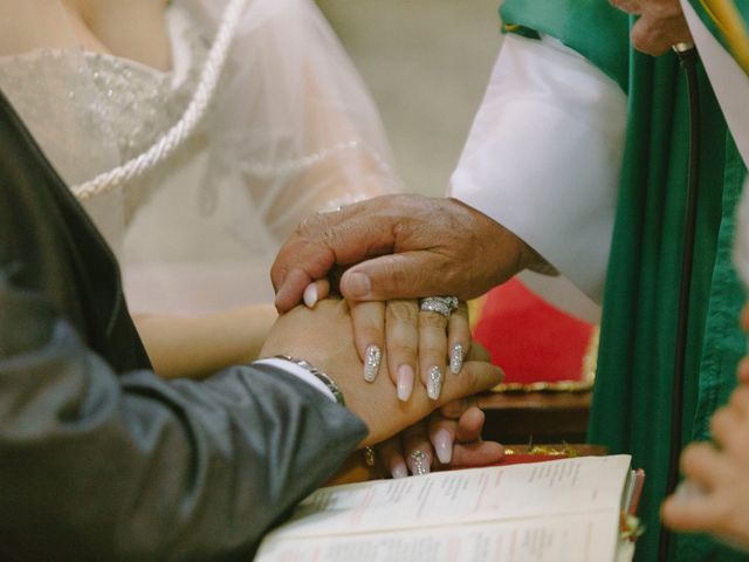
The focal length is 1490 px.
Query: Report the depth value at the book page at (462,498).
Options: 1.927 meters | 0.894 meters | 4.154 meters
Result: 0.894 meters
